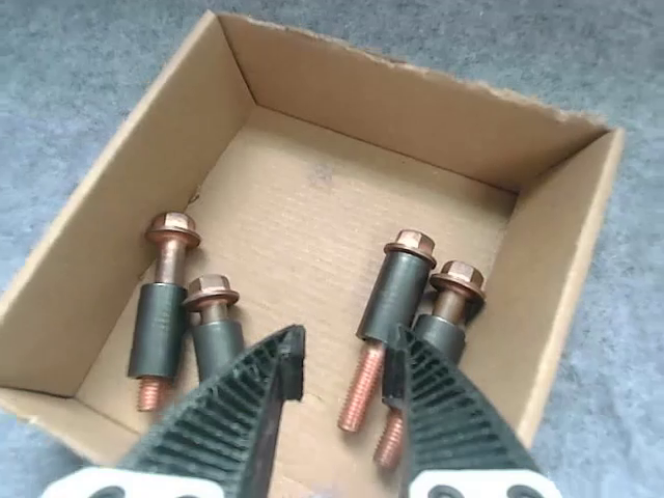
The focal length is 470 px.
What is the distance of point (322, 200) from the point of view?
202 millimetres

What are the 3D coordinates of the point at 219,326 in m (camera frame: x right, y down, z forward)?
(-0.045, 0.028, 0.168)

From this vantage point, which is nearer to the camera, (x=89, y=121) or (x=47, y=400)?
(x=47, y=400)

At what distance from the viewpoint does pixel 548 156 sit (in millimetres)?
166

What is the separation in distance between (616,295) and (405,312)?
0.274 ft

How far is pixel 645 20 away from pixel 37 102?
307 millimetres

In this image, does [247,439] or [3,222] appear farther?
[3,222]

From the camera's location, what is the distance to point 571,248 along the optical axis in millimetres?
135

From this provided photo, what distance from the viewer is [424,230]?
0.19 meters

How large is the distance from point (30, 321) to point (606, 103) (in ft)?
0.80

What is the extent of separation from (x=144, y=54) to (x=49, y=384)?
169 millimetres

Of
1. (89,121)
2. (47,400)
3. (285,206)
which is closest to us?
(47,400)

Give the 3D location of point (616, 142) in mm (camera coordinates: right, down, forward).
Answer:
(84, -33, 145)

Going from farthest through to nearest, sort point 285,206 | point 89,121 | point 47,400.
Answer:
point 89,121
point 285,206
point 47,400

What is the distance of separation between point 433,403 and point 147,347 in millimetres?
114

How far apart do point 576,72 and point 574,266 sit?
0.436 feet

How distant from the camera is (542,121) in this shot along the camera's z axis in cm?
15.4

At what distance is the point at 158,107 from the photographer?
16.8 centimetres

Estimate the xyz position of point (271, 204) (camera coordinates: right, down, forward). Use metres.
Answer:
(-0.031, -0.019, 0.203)

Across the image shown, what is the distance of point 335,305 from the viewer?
18.4 centimetres

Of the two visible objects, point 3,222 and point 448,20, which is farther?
point 448,20

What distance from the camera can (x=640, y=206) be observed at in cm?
19.2

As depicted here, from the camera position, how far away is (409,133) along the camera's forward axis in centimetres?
18.9
